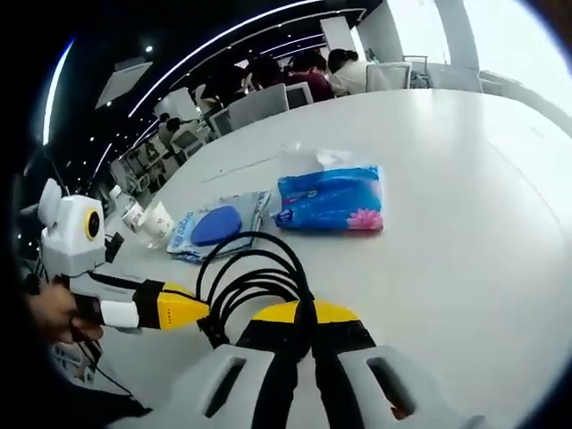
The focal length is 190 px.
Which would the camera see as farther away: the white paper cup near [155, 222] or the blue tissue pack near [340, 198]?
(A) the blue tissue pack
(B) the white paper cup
(B) the white paper cup
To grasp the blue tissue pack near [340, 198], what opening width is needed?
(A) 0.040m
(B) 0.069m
(B) 0.069m
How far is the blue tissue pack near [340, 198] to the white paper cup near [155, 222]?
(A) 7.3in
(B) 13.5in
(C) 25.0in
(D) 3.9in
(B) 13.5in
